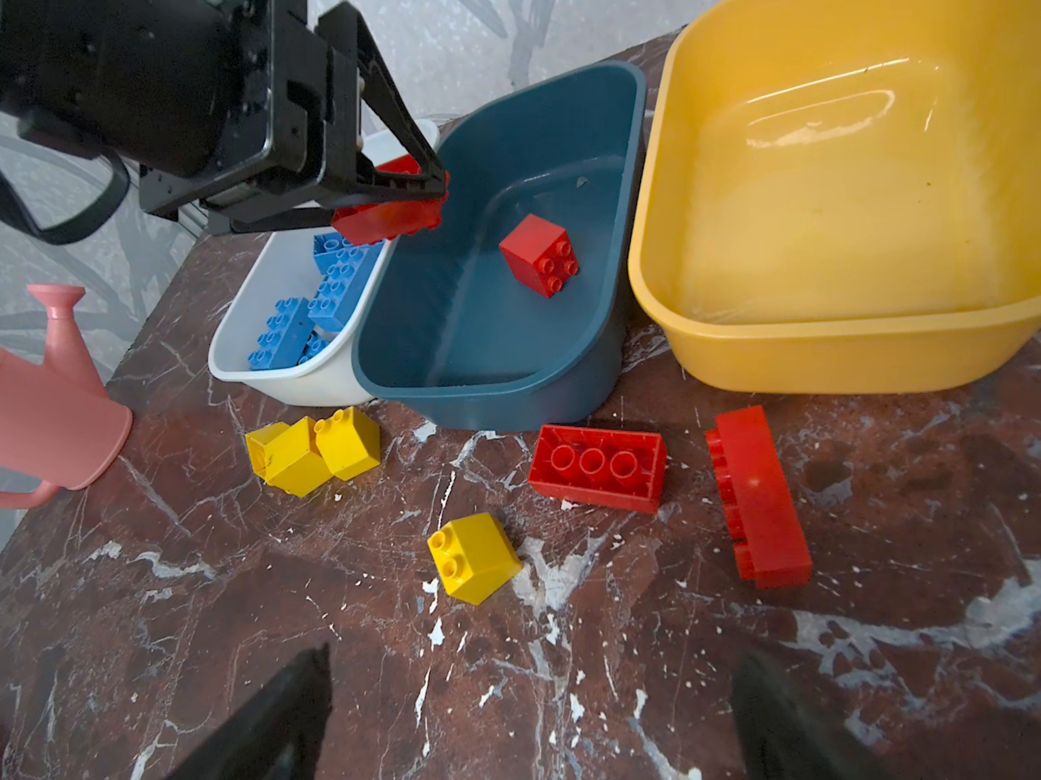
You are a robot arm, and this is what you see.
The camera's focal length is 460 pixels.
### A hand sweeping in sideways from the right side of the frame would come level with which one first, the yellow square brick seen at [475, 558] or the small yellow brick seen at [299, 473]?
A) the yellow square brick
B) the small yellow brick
A) the yellow square brick

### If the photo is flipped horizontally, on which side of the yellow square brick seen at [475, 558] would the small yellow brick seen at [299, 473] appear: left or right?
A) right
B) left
A) right

